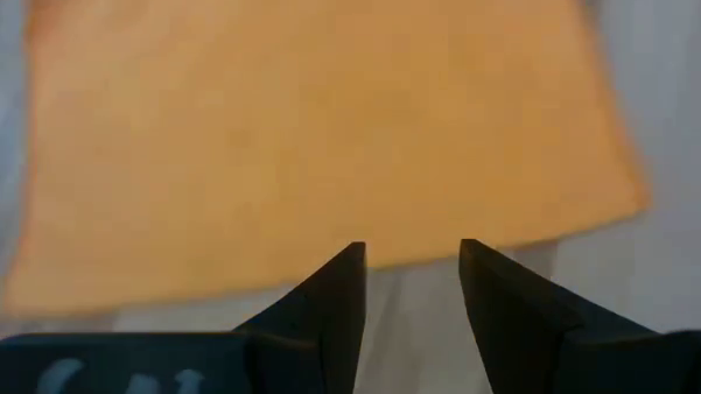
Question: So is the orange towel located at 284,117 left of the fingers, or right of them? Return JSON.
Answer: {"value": "left"}

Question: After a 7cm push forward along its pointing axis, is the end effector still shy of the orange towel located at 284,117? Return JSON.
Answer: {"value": true}

